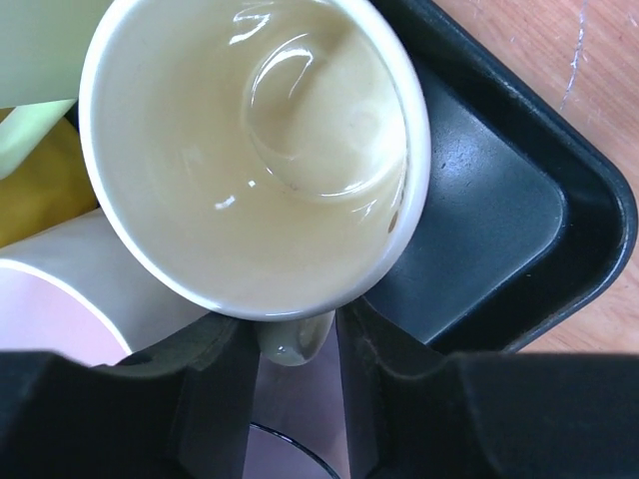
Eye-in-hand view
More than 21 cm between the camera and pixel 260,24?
No.
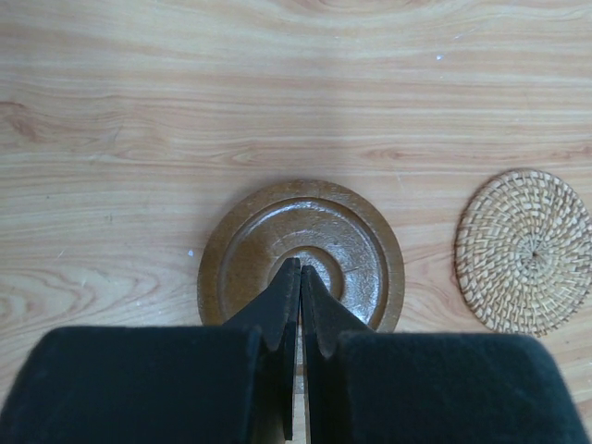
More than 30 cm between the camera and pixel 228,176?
No.
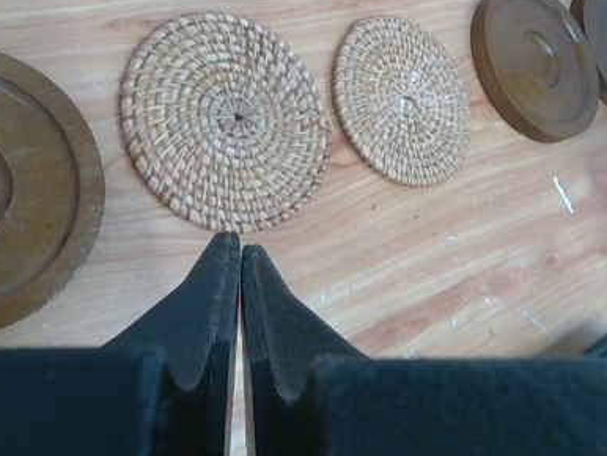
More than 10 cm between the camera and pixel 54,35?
Yes.
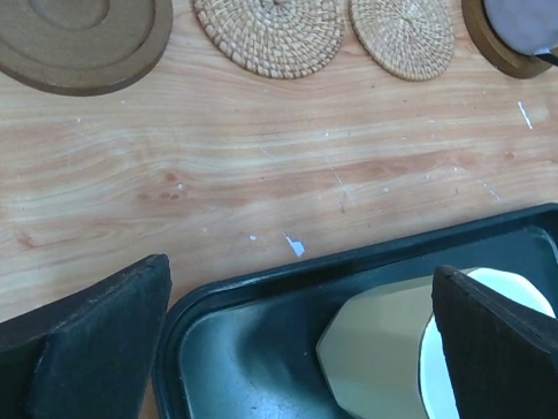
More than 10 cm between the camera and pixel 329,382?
Yes.
